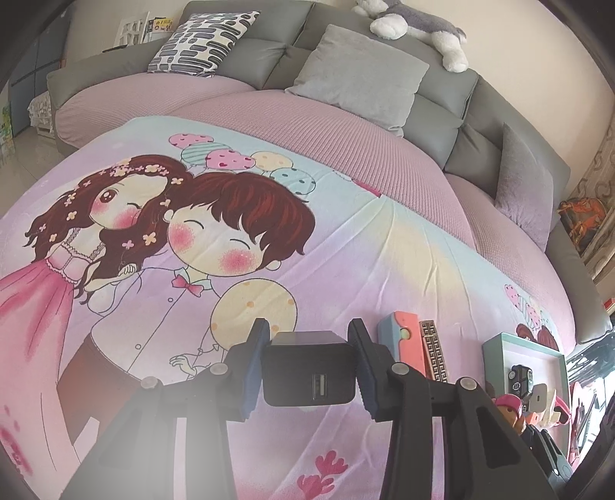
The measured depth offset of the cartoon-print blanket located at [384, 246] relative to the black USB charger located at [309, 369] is 0.158 m.
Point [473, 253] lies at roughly 0.338 m from the camera.
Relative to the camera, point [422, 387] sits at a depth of 0.063 m.
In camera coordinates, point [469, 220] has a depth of 0.528 m.
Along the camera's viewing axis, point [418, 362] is 0.163 m out.
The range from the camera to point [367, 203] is 0.303 m.
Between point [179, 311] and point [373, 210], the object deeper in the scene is point [373, 210].
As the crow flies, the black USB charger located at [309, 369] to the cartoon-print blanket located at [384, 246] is 0.192 m.
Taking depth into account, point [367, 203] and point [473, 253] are 0.222 m apart.
